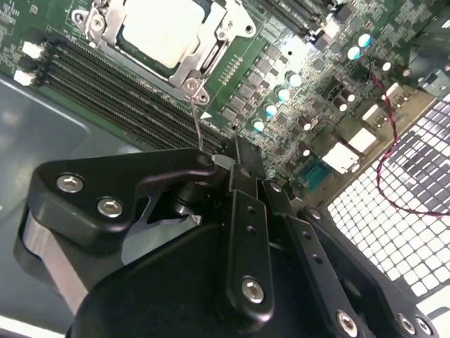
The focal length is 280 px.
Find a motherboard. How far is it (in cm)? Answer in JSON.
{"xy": [271, 72], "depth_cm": 19.7}
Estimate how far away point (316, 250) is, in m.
0.087
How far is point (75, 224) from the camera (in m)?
0.065
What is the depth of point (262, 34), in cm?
18.7
